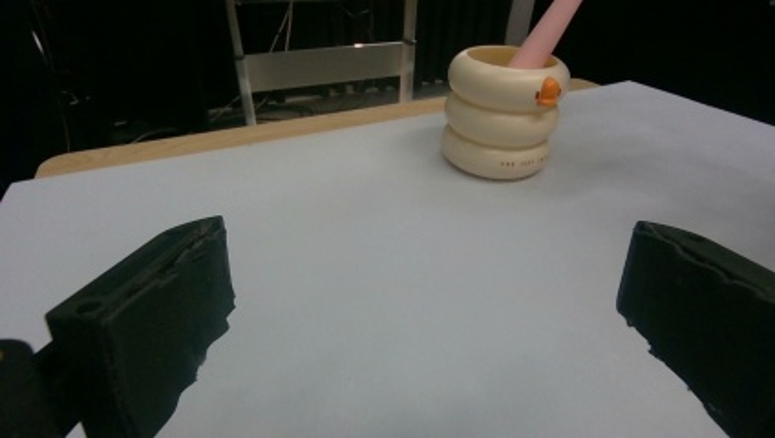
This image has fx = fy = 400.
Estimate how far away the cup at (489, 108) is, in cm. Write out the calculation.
True span ~ 9.6 cm
Edges: (447, 98), (555, 126)
Apparent span = sqrt((555 - 447)**2 + (126 - 98)**2) = 112 px
Depth = focal length * true span / apparent span = 400 * 9.6 / 112 = 34.3 cm
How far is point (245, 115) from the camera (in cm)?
167.5
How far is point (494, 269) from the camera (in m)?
0.268
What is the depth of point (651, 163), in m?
0.402
